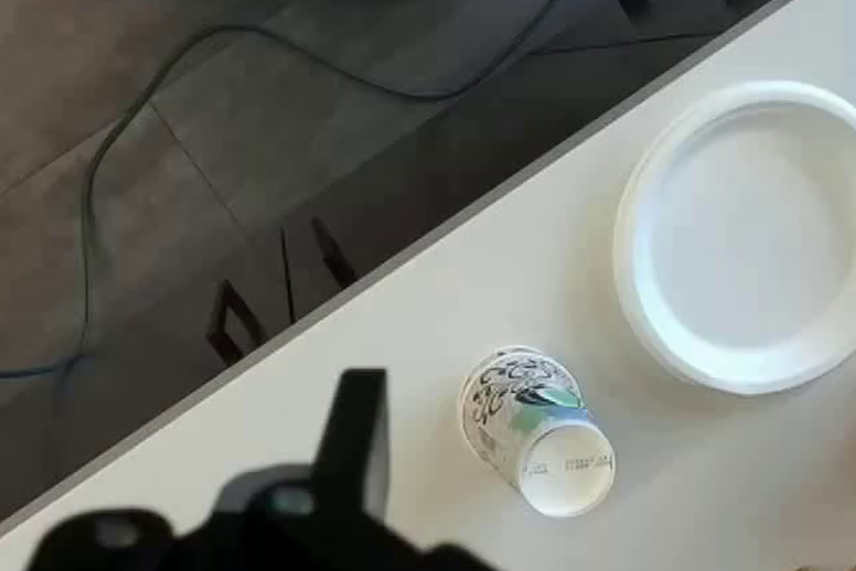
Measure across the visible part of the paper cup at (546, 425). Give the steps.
Real span ≈ 7.4 cm
Opposite edges: (500, 474), (579, 391)
Span in the image = √((579 − 500)² + (474 − 391)²) = 115 px
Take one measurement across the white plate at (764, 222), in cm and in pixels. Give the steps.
Real span ≈ 22.2 cm
Opposite edges: (714, 386), (808, 85)
Span in the image = √((808 − 714)² + (386 − 85)²) = 315 px
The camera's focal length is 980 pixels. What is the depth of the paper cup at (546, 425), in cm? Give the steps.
Depth = focal length × real span ÷ span in the image = 980 × 7.4 ÷ 115 = 63.1 cm
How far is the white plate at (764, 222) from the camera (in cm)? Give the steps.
Depth = focal length × real span ÷ span in the image = 980 × 22.2 ÷ 315 = 69.1 cm
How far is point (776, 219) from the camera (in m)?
0.713
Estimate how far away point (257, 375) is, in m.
0.674
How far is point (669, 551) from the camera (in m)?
0.760
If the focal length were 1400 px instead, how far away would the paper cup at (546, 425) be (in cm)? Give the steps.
Depth = focal length × real span ÷ span in the image = 1400 × 7.4 ÷ 115 = 90.1 cm
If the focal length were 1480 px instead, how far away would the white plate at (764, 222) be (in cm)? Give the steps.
Depth = focal length × real span ÷ span in the image = 1480 × 22.2 ÷ 315 = 104.3 cm
